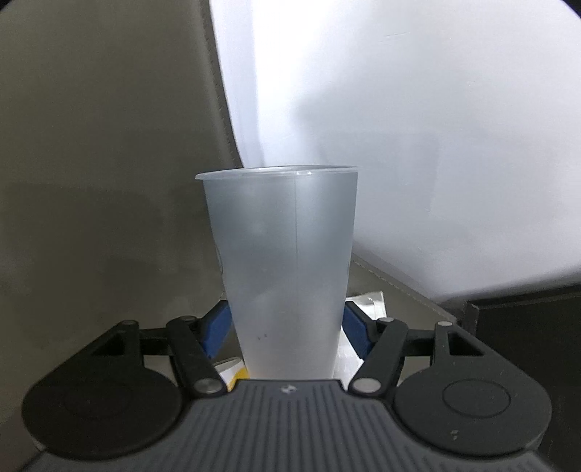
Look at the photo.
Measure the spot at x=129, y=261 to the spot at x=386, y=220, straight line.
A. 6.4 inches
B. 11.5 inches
B. 11.5 inches
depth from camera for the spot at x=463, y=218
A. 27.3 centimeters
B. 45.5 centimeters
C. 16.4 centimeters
A. 27.3 centimeters
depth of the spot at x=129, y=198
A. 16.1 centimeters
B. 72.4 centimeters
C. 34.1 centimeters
A. 16.1 centimeters
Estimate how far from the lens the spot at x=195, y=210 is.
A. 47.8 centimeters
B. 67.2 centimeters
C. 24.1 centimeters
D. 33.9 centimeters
C. 24.1 centimeters
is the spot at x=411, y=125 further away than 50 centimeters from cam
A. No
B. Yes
A. No
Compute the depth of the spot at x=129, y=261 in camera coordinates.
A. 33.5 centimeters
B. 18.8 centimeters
B. 18.8 centimeters
